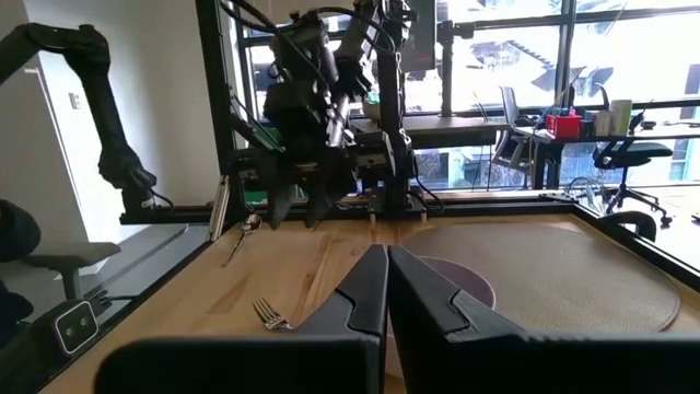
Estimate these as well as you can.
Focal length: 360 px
Q: in the tool frame, how should the end effector translate to align with the utensil near column 276, row 323? Tell me briefly.
Answer: Jog 10.6 cm to the left and 22.7 cm down.
The utensil near column 276, row 323: still ahead of the fingertips after they advance 14 cm in the direction they face?
Answer: Yes.
